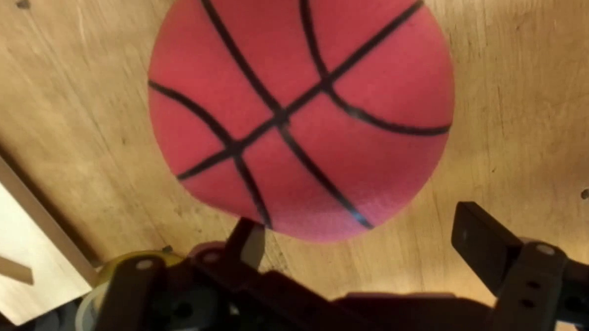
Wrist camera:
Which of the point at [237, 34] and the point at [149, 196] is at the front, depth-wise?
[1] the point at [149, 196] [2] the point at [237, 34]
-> 2
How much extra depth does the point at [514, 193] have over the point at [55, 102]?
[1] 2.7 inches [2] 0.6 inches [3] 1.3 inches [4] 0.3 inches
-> 1
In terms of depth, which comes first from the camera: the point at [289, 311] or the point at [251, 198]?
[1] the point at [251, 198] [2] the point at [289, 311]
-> 2
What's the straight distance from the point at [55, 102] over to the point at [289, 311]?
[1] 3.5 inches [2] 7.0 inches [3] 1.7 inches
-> 2
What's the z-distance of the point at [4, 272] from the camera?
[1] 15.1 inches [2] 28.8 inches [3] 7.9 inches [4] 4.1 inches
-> 3
